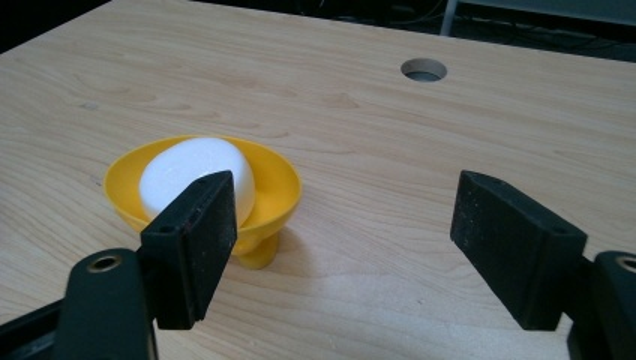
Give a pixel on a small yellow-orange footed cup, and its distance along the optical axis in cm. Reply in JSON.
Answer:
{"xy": [276, 186], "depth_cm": 21.0}

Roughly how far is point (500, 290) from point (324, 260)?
0.480 feet

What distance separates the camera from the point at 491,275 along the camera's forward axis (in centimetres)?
8.3

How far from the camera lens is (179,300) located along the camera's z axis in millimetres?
69

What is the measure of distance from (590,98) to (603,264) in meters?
0.34

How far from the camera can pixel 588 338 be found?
0.06 metres

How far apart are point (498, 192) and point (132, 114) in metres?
0.36

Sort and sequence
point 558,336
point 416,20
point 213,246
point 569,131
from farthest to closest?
point 416,20
point 569,131
point 558,336
point 213,246

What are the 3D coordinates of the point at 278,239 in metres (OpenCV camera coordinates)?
(-0.027, 0.041, 0.226)

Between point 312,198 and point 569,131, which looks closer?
point 312,198

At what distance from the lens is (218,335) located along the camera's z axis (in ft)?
0.62

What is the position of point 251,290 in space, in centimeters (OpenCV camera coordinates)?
(-4.2, 7.0, 20.7)

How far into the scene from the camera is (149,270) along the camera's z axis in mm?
68

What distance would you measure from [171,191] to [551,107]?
1.113 ft

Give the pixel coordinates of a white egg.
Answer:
(195, 176)

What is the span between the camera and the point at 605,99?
0.31 meters

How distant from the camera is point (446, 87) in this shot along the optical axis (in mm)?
338

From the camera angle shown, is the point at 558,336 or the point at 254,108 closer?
the point at 558,336

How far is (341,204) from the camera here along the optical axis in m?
0.25
